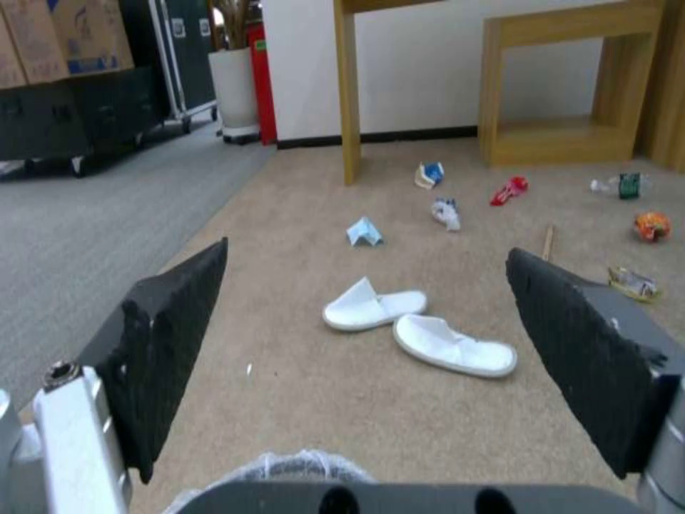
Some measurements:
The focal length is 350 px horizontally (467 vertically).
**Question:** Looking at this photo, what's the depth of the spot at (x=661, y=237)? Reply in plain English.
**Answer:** 38.9 inches or so.

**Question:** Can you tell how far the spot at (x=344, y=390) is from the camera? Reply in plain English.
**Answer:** Its depth is about 27.6 inches.

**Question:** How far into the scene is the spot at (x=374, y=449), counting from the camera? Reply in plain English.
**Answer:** Its depth is about 23.5 inches.

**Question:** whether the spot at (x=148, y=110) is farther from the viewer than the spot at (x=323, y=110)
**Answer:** Yes.

